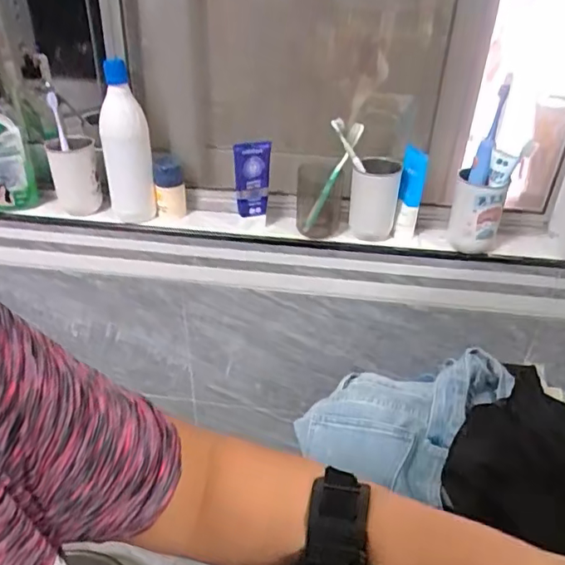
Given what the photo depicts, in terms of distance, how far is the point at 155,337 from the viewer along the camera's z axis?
1084mm

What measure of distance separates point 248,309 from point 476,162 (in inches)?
18.53

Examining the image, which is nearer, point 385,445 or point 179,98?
point 385,445

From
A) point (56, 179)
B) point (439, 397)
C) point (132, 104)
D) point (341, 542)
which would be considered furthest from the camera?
point (56, 179)

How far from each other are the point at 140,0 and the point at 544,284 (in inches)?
31.87

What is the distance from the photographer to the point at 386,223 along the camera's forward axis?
3.293 ft

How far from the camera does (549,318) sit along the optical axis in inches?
37.95

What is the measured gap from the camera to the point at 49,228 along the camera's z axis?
983 mm

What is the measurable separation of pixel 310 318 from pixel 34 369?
765 mm

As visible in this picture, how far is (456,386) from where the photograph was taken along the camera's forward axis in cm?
69.4

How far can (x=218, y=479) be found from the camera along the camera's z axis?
36.7cm

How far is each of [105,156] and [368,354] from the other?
59.7 cm

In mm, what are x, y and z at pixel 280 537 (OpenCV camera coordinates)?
(-1, 158, 335)

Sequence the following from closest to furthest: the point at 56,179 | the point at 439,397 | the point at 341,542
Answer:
the point at 341,542, the point at 439,397, the point at 56,179

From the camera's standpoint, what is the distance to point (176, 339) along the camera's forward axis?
1078 mm

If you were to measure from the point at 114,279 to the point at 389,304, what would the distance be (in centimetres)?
51.3

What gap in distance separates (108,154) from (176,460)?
0.701 metres

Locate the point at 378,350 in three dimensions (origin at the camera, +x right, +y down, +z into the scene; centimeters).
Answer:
(18.3, 12.9, 103.1)

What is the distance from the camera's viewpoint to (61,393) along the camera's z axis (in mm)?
276

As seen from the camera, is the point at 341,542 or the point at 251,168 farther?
the point at 251,168

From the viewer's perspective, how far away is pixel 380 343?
1021mm

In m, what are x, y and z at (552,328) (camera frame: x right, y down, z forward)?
(0.486, 0.083, 0.973)

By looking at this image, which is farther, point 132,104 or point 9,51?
point 9,51
